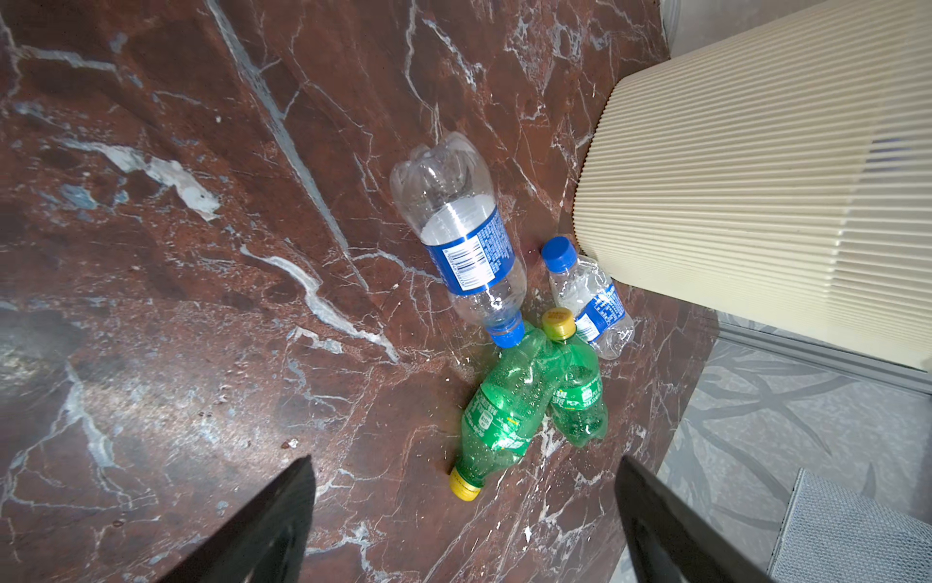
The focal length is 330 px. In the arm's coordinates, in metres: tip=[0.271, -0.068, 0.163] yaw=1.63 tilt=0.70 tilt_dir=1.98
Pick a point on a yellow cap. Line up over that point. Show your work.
Yellow cap: pixel (558, 322)
Going straight down, the gripper lands at: (312, 326)
Offset right in the picture ≈ 0.206 m
Offset up in the picture ≈ -0.031 m
Picture right, in the arm's axes = (cos(yaw), sin(yaw)) = (cos(1.63), sin(1.63)) = (-0.059, 0.998)
Picture up, in the arm's axes = (-sin(yaw), cos(yaw)) = (-0.998, -0.059)
Move = offset right × picture right + offset up × picture up = 0.206 × (-0.059, 0.998) + (-0.031) × (-0.998, -0.059) = (0.019, 0.207) m
Target = tip + move = (0.271, -0.068) + (0.019, 0.207) = (0.290, 0.139) m
Length of the move = √(0.019² + 0.207²) = 0.208 m
Lined up before the move (within 0.02 m)? 0.208 ≥ 0.02, so no
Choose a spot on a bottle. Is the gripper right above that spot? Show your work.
Bottle: pixel (441, 185)
Going straight down, the gripper lands at: (312, 326)
Offset right in the picture ≈ 0.064 m
Offset up in the picture ≈ 0.082 m
Picture right, in the arm's axes = (cos(yaw), sin(yaw)) = (cos(1.63), sin(1.63)) = (-0.059, 0.998)
Picture up, in the arm's axes = (-sin(yaw), cos(yaw)) = (-0.998, -0.059)
Move = offset right × picture right + offset up × picture up = 0.064 × (-0.059, 0.998) + 0.082 × (-0.998, -0.059) = (-0.086, 0.059) m
Target = tip + move = (0.271, -0.068) + (-0.086, 0.059) = (0.185, -0.009) m
Length of the move = √((-0.086)² + 0.059²) = 0.104 m
Lined up (within 0.02 m)? 0.104 ≥ 0.02, so no
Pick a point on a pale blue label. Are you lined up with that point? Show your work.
Pale blue label: pixel (474, 262)
Going straight down, the gripper lands at: (312, 326)
Offset right in the picture ≈ 0.088 m
Offset up in the picture ≈ 0.038 m
Picture right, in the arm's axes = (cos(yaw), sin(yaw)) = (cos(1.63), sin(1.63)) = (-0.059, 0.998)
Picture up, in the arm's axes = (-sin(yaw), cos(yaw)) = (-0.998, -0.059)
Move = offset right × picture right + offset up × picture up = 0.088 × (-0.059, 0.998) + 0.038 × (-0.998, -0.059) = (-0.043, 0.086) m
Target = tip + move = (0.271, -0.068) + (-0.043, 0.086) = (0.228, 0.018) m
Length of the move = √((-0.043)² + 0.086²) = 0.096 m
Lined up (within 0.02 m)? 0.096 ≥ 0.02, so no
